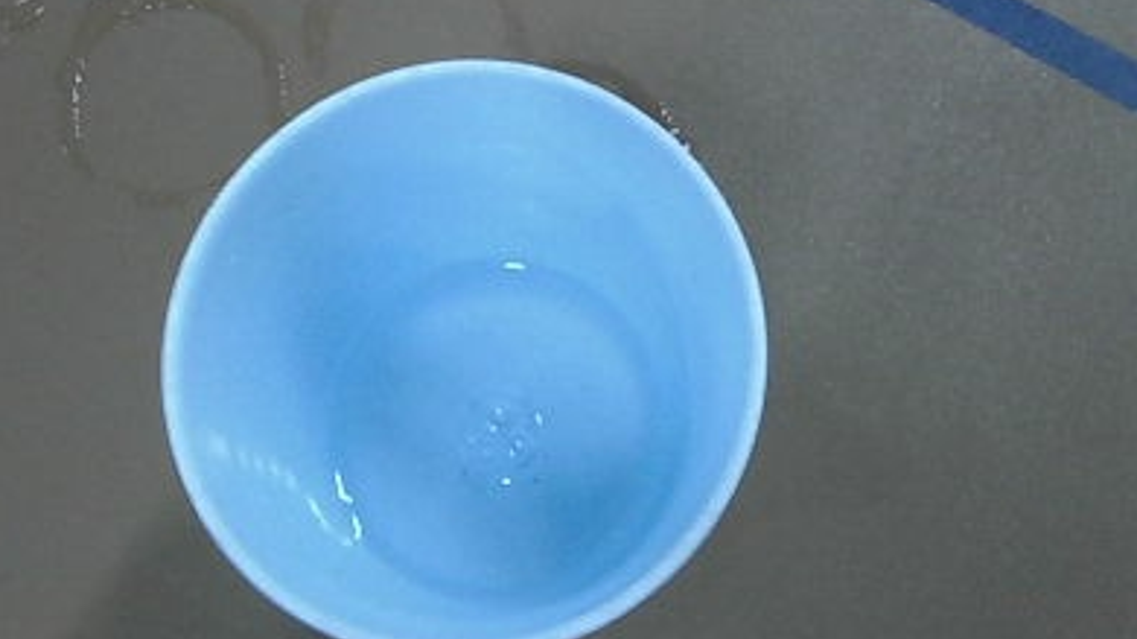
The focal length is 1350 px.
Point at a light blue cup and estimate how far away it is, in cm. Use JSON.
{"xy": [465, 339], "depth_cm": 24.9}
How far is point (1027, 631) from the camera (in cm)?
23.2
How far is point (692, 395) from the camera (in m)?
0.205
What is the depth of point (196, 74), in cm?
28.1
